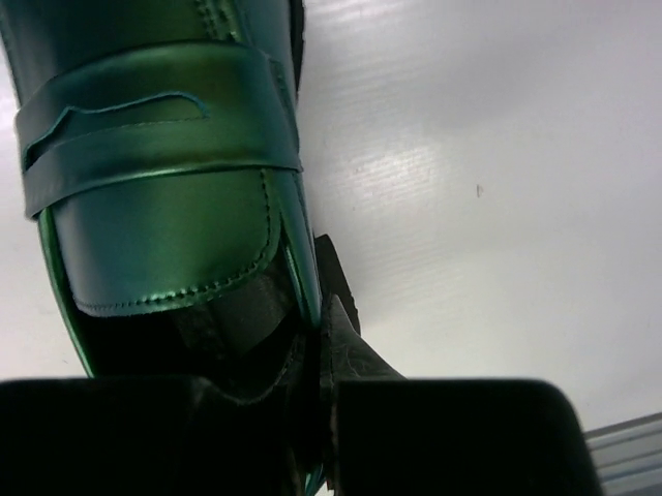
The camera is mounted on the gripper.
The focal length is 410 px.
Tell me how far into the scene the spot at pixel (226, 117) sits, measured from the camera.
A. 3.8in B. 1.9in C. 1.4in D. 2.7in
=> A
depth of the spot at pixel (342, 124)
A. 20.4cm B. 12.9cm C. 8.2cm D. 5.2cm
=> A
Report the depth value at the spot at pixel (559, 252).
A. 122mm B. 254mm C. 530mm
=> B
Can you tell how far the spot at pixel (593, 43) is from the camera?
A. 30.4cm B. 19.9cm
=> B
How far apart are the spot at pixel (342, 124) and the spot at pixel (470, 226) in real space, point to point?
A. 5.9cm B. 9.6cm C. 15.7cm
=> B
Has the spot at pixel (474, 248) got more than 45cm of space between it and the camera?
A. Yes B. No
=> B
